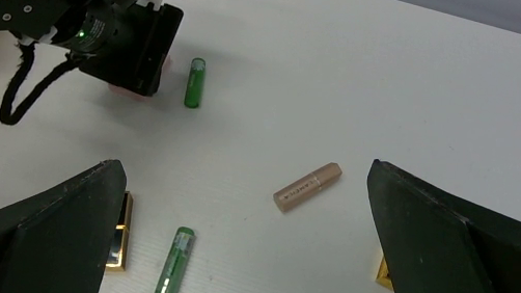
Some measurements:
[request] If someone wants to set a spoon beside the short green plastic tube on the same side as the gripper, which side, left or right, in the camera's view should they use?
1) left
2) right
[reply] 2
[request] When the short green plastic tube is dragged toward the photo's centre, which side of it leads, right or left?
1) right
2) left
[reply] 1
